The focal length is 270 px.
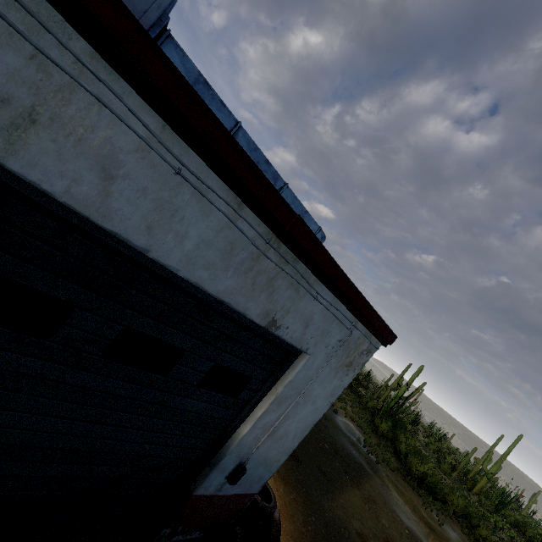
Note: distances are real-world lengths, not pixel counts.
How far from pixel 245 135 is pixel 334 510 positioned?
10.0 metres

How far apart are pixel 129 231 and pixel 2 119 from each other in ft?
2.66

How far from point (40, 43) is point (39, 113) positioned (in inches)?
12.6

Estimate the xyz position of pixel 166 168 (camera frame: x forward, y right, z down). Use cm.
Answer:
(185, -71, -70)

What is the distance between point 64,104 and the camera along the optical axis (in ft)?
4.85

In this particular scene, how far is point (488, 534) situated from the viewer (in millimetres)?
17266

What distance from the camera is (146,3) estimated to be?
2143mm

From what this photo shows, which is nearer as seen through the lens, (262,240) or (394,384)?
(262,240)

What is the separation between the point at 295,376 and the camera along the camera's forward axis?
362cm

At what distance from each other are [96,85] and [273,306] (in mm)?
2206

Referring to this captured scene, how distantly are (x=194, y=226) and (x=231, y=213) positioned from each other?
320 mm

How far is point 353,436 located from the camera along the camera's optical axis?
56.0ft

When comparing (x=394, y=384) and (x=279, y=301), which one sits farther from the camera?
(x=394, y=384)

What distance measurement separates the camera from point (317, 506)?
737 centimetres

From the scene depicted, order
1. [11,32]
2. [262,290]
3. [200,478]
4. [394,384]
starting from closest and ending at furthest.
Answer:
[11,32] → [262,290] → [200,478] → [394,384]

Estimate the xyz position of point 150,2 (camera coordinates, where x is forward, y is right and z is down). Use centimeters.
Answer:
(215, -96, -213)

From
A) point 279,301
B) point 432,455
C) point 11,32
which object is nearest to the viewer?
point 11,32

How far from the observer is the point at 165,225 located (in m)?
2.00

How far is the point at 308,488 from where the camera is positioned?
7801 millimetres

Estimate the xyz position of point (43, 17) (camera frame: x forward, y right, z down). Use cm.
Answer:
(132, -111, -123)

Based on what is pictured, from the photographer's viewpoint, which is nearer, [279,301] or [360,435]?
[279,301]

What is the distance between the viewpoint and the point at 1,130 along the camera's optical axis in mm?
1400

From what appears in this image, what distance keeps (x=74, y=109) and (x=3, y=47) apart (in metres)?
0.33
